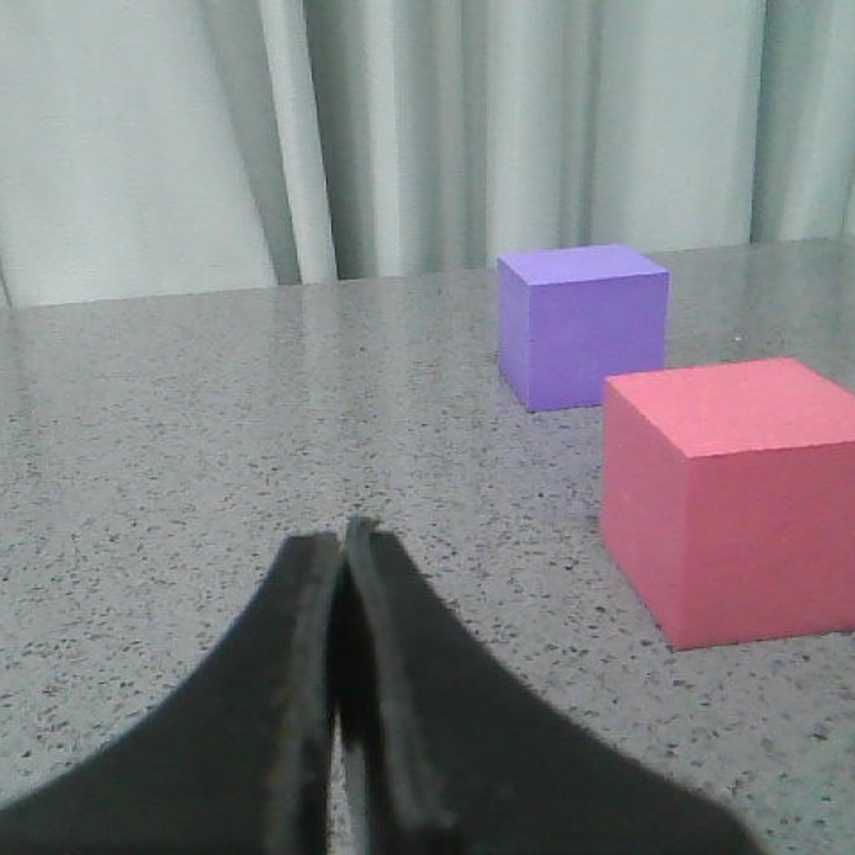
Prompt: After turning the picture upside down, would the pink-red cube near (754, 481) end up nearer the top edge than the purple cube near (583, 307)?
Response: yes

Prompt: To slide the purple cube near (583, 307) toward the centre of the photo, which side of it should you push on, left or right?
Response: right

